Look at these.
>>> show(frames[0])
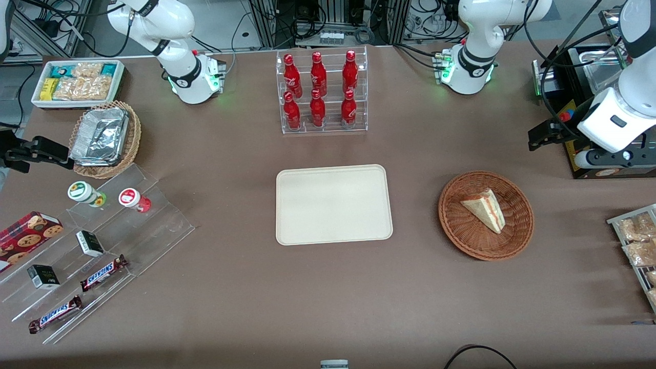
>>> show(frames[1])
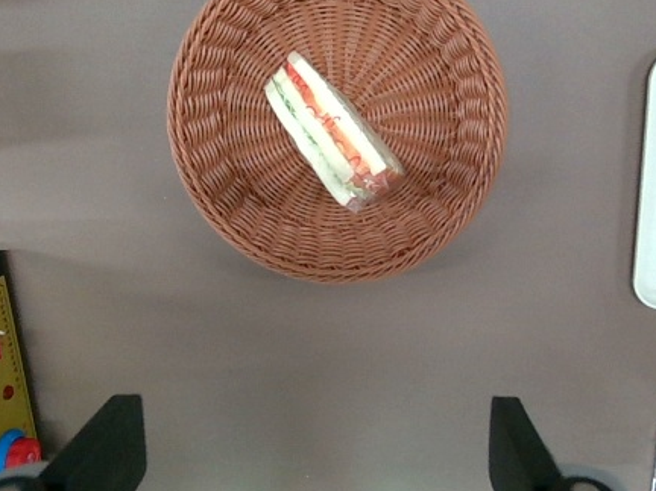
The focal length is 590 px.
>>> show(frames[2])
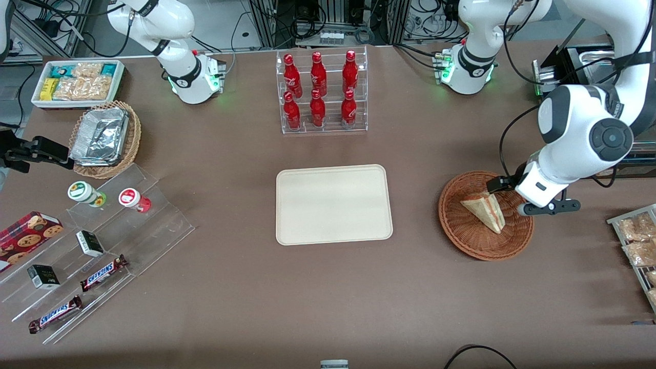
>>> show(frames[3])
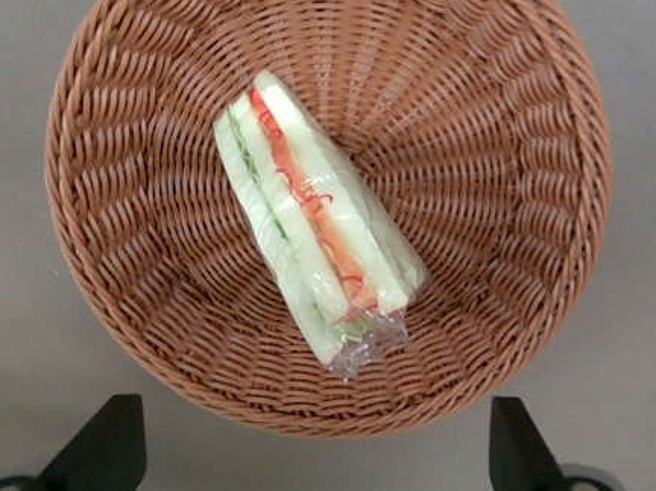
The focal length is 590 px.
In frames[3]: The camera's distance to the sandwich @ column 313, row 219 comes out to 26.7 centimeters.
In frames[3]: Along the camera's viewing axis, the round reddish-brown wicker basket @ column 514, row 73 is 30.4 centimeters out.
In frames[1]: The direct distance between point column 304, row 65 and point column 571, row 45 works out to 24.8 centimeters.
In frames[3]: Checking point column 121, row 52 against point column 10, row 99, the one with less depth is point column 121, row 52.
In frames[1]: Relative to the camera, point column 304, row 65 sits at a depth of 49.3 centimeters.
